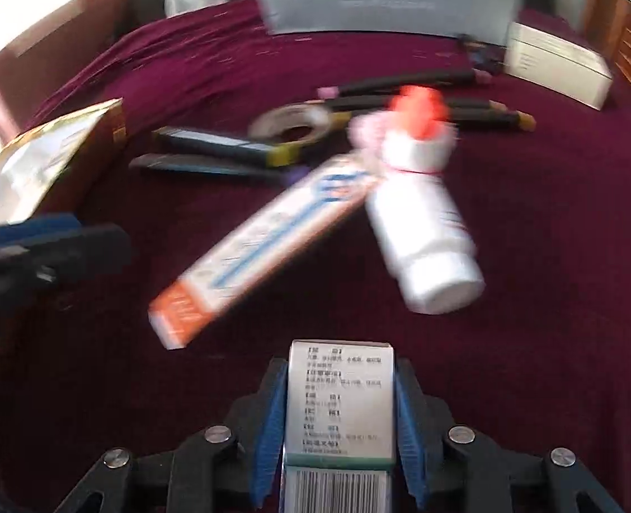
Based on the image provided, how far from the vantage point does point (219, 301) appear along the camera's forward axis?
0.15 metres

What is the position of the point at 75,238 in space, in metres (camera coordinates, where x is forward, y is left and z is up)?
(0.108, 0.091, 0.009)

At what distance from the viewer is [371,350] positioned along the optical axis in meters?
0.11

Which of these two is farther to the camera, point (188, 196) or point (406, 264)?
point (188, 196)

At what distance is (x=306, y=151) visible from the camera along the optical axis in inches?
8.85

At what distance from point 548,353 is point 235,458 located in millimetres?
151

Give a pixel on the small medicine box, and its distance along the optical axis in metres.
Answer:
(336, 419), 0.099 metres

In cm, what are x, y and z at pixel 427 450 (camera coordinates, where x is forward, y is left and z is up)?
(7.0, -2.6, -4.6)

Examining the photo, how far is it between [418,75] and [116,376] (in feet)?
1.04

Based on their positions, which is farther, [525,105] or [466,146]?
[525,105]

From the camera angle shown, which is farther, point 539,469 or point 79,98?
point 79,98

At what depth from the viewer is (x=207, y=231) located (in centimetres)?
20.8

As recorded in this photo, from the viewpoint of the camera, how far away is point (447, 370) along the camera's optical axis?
0.471 feet

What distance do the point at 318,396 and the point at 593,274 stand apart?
0.573 ft

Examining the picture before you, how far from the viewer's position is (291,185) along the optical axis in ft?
0.71

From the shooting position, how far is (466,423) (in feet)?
0.42

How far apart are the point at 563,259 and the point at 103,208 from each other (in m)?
0.33

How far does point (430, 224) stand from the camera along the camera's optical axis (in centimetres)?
15.1
